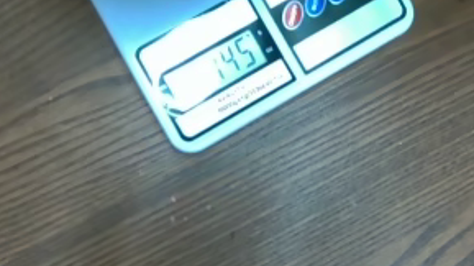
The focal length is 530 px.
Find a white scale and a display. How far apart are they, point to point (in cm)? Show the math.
White scale: at (238, 23), depth ≈ 28.8 cm
Display: at (228, 63), depth ≈ 28.6 cm
Difference across the image ≈ 2.2 cm
Depth difference = 28.8 - 28.6 = 0.2 cm
Distance = √(difference across the image² + depth difference²) = √(2.2² + 0.2²) = 2.2 cm
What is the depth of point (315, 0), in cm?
29.2
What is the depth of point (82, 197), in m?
0.288
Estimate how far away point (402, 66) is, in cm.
30.7
